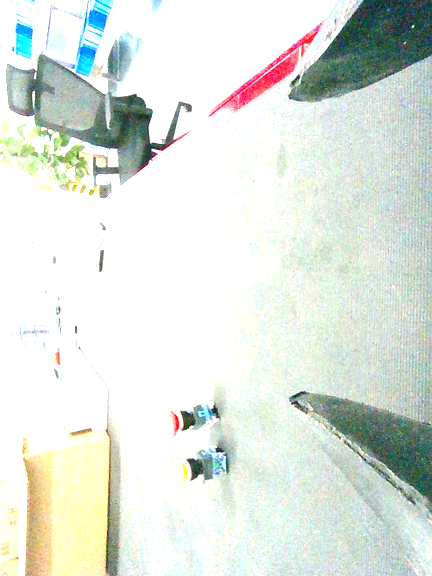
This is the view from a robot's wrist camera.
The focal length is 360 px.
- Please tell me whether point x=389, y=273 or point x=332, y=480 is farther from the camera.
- Point x=332, y=480
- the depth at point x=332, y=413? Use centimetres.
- 8.6 centimetres
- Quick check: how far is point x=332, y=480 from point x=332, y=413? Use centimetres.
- 34.8 centimetres
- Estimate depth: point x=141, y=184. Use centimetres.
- 92.4 centimetres
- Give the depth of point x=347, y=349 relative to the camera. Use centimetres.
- 36.0 centimetres
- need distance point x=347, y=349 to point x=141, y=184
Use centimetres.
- 72.8 centimetres
